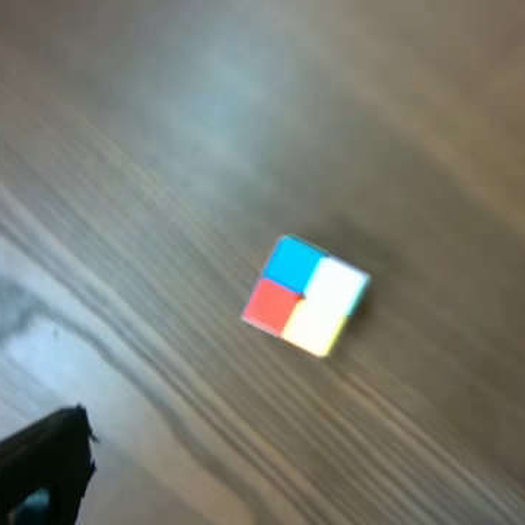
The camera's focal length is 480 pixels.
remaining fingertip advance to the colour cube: 16.5 cm
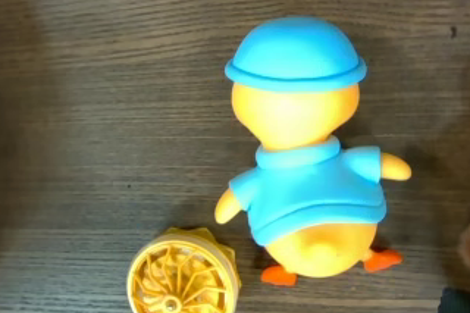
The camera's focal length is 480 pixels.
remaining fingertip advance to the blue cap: 9.7 cm
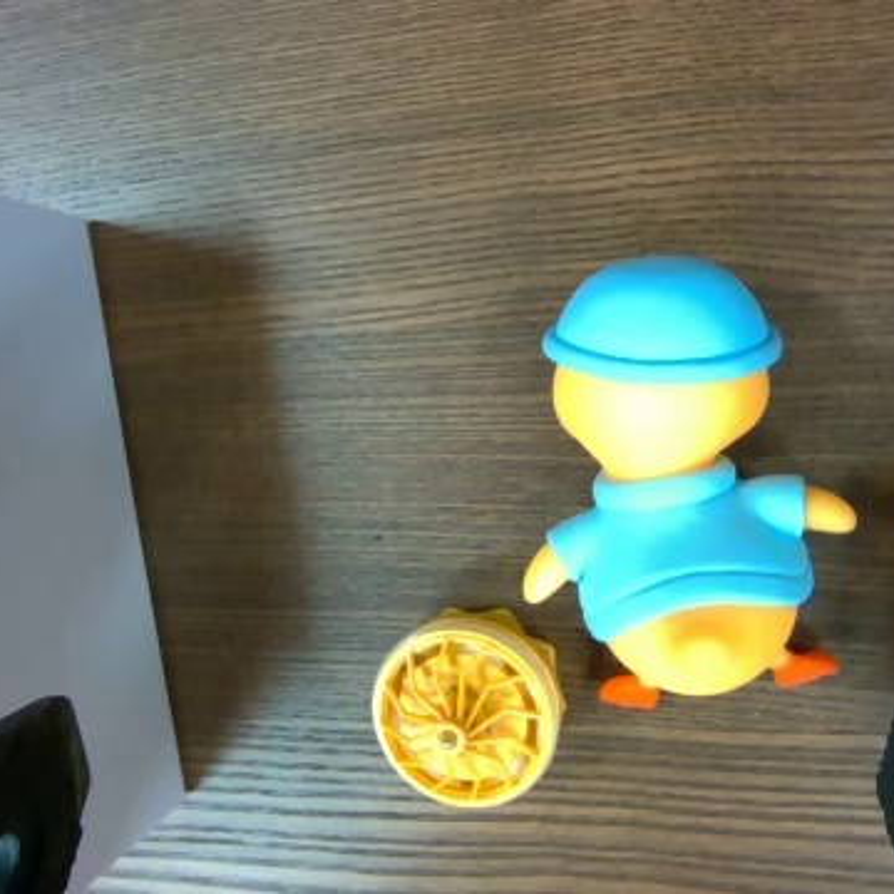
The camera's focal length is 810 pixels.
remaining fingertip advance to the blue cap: 9.7 cm
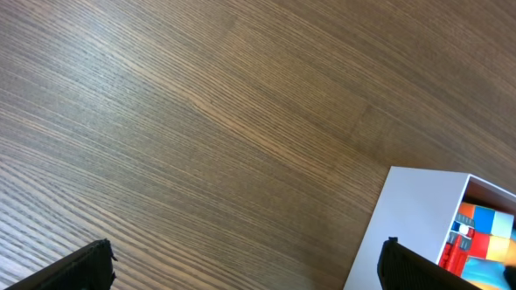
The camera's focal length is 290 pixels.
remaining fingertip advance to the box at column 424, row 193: 14.3 cm
